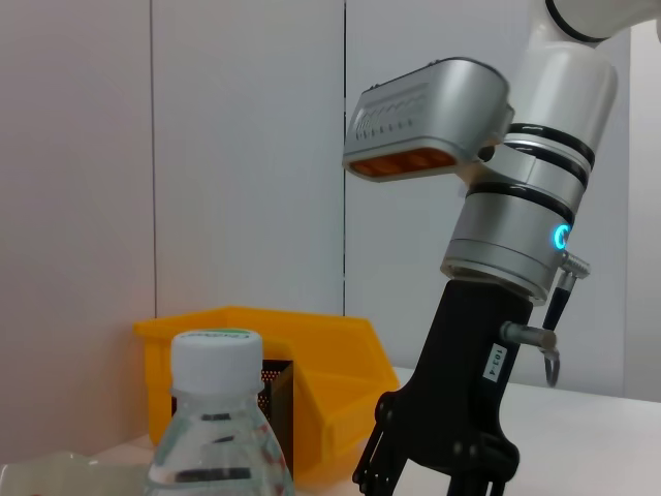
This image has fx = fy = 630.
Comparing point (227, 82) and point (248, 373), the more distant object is point (227, 82).
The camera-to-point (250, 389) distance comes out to 8.5 inches.
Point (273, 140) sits 32.2 inches from the camera.
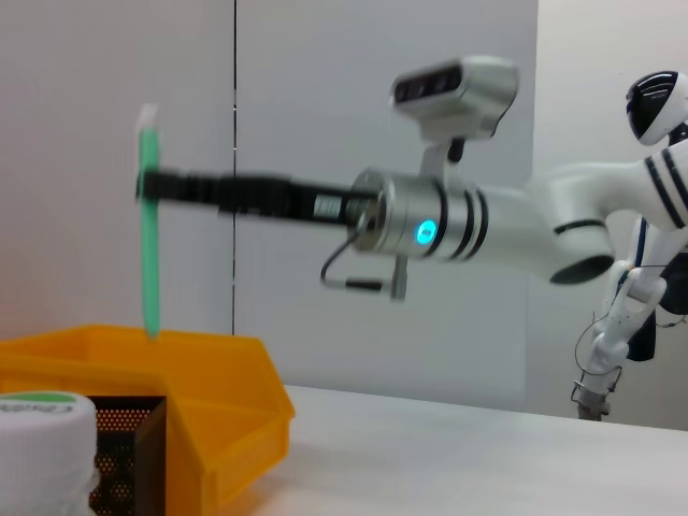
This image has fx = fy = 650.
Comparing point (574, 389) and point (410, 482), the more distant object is point (574, 389).
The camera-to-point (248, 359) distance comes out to 22.0 inches.
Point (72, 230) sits 24.7 inches from the camera.
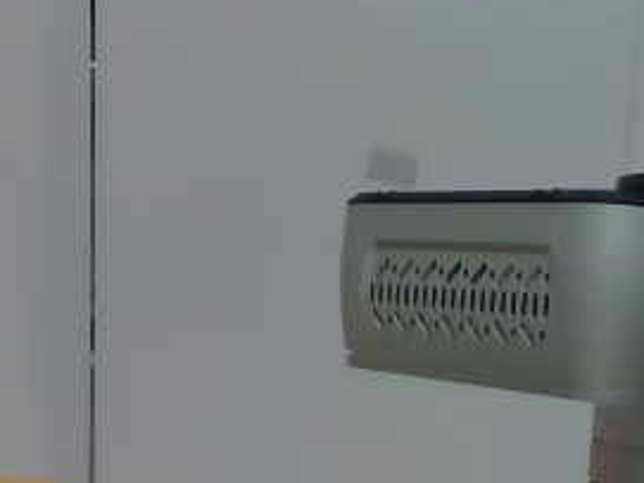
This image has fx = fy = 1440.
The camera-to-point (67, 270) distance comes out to 35.2 inches.
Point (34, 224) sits 33.7 inches from the camera.
